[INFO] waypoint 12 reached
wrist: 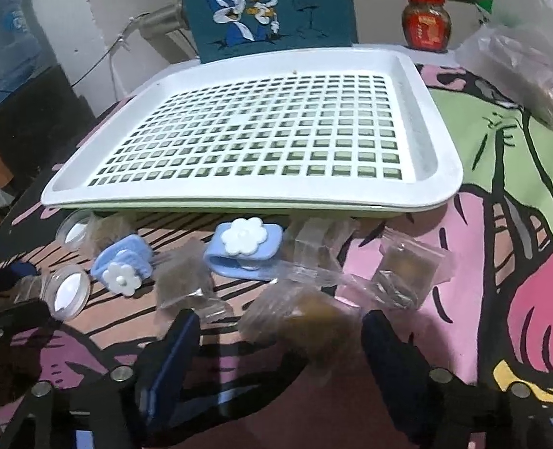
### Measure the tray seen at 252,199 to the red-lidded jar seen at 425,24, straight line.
448 millimeters

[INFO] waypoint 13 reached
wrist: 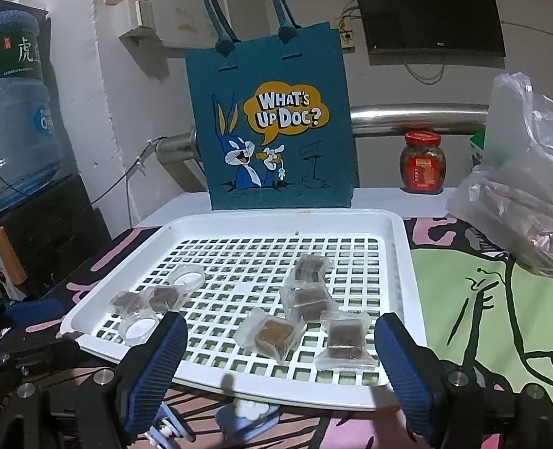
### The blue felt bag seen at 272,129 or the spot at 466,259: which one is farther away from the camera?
the blue felt bag seen at 272,129

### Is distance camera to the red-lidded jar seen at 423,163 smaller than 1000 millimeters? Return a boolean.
true

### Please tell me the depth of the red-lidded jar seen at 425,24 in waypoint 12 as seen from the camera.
353 millimeters

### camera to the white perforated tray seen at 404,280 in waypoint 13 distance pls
226 millimeters

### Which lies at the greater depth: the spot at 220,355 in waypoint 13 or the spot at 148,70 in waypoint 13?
the spot at 148,70 in waypoint 13

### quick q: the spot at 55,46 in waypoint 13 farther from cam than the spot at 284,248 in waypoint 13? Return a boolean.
true

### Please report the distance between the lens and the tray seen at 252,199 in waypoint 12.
142 millimeters

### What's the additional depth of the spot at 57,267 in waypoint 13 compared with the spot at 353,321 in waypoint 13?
264 millimeters

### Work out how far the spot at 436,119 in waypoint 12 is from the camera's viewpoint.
165 millimeters

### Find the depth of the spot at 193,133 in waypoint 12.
260 millimeters

